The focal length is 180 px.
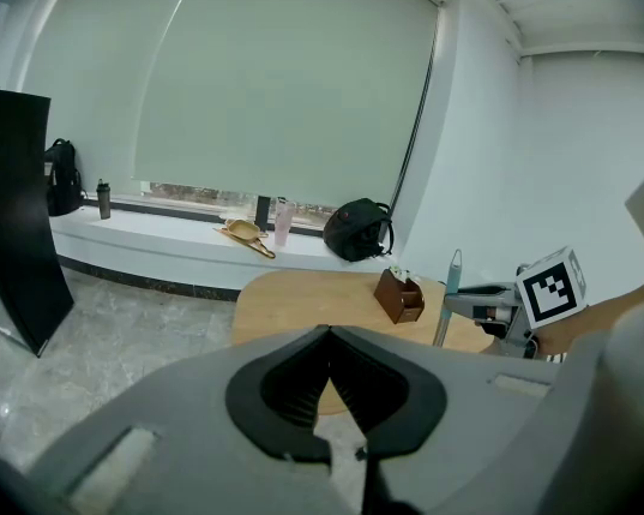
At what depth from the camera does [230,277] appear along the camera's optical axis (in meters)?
0.977

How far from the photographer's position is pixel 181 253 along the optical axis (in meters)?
0.830

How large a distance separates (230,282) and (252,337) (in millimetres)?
695

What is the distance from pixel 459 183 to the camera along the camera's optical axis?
39.86 inches

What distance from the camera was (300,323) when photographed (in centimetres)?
47.5

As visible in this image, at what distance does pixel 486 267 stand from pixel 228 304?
7.120 ft

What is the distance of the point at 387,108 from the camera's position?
2.917 ft

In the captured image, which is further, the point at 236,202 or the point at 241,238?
the point at 236,202

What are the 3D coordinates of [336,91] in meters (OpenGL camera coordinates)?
(0.079, 0.932, -0.783)

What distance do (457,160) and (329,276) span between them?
3.739 ft

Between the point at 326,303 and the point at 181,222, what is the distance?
101.0cm

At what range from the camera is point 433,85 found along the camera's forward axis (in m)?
0.802

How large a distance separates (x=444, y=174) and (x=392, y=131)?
441 millimetres

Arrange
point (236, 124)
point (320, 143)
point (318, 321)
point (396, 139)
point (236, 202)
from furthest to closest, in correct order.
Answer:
point (236, 202) > point (396, 139) > point (320, 143) > point (236, 124) > point (318, 321)

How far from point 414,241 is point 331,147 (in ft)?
2.675

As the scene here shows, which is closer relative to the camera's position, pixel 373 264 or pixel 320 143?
pixel 320 143

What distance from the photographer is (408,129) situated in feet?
3.231

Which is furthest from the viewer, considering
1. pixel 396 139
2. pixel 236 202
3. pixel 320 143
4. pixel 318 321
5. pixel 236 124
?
pixel 236 202

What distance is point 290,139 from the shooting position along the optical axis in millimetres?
874

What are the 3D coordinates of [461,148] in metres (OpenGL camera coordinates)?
(0.926, 0.702, -0.890)

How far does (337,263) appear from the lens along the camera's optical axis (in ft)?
3.498

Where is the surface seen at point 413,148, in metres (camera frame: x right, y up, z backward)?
(0.645, 0.759, -1.058)

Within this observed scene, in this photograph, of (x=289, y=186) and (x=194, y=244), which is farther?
(x=289, y=186)
